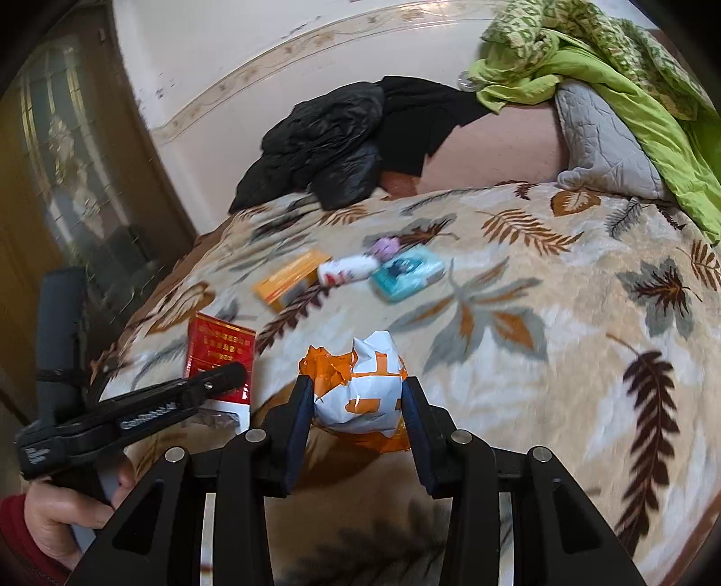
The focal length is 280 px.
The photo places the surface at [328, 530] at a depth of 132 mm.
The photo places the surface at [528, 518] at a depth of 45 mm.
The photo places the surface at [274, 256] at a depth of 491 mm.
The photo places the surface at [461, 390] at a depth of 187 mm.
